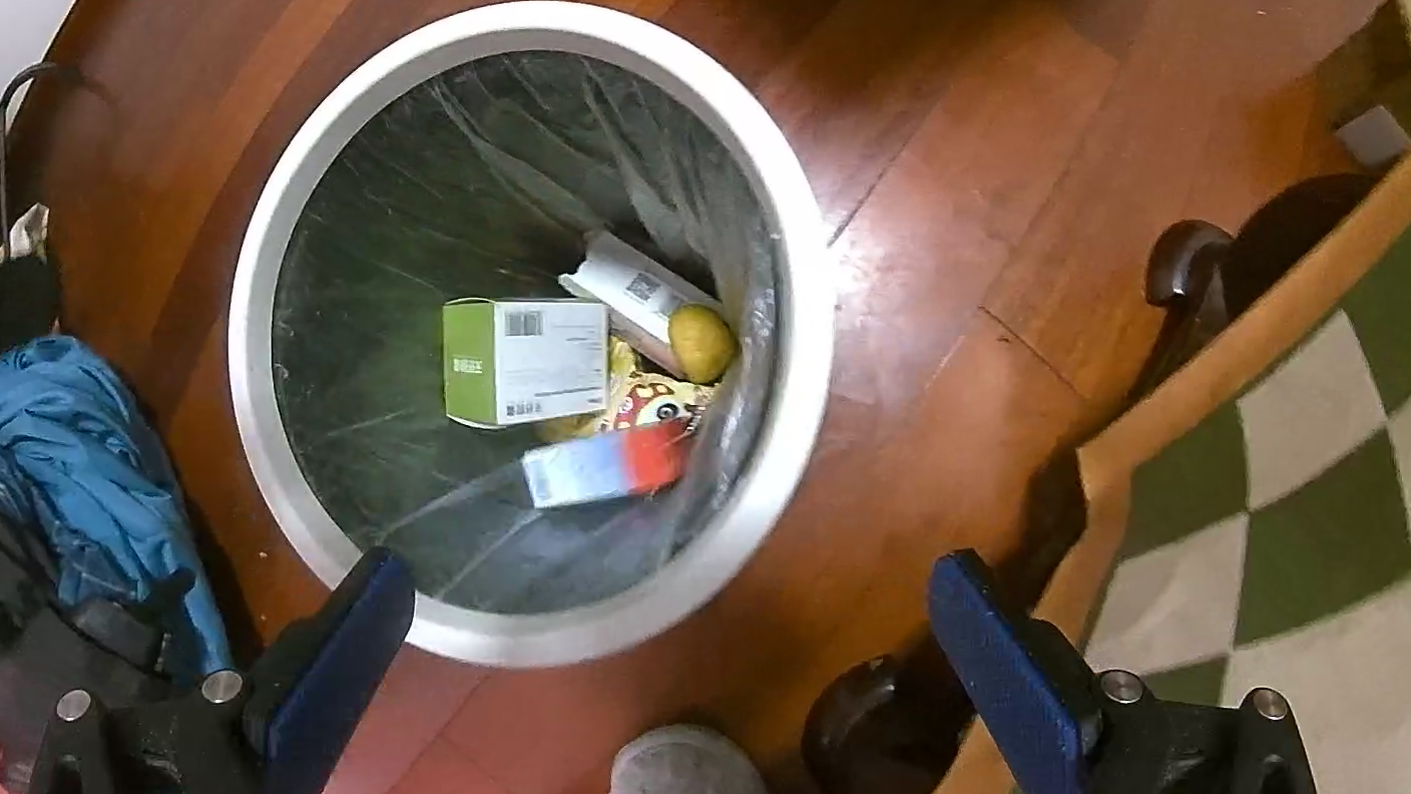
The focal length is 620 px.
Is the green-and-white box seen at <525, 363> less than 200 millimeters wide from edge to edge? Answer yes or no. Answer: Yes
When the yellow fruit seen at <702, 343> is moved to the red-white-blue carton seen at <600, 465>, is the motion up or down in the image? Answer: Down
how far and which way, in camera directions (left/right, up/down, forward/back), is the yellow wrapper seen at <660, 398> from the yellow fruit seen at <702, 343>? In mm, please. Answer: 25 millimeters to the left, 33 millimeters down, 6 millimeters forward
